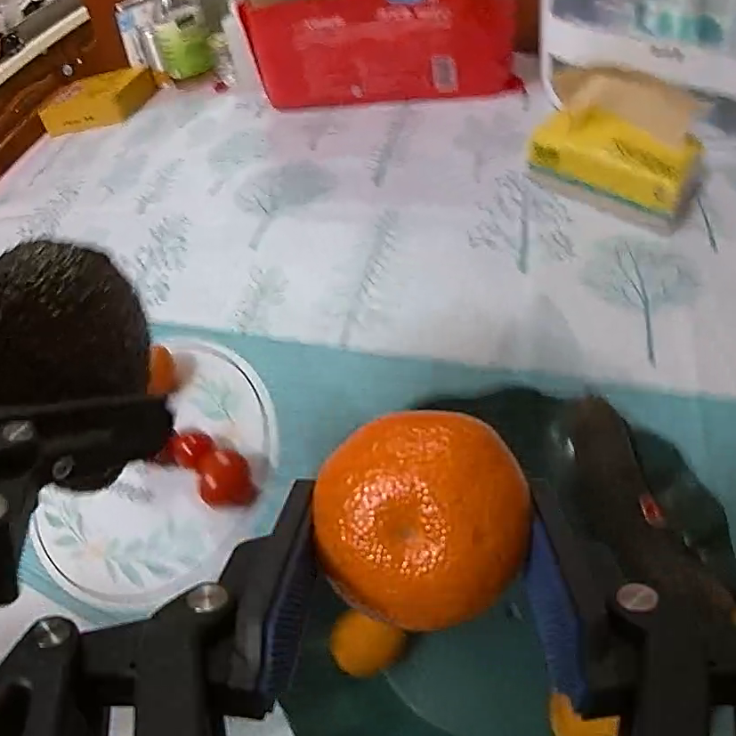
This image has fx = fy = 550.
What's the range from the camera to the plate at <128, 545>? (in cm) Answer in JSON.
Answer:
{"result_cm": 29.0}
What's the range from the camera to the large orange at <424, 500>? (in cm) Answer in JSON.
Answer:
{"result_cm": 9.5}
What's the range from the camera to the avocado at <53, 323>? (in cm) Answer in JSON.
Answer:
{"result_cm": 11.2}
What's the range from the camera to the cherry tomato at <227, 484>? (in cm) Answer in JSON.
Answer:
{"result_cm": 28.8}
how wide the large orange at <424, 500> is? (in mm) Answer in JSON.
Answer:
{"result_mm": 42}
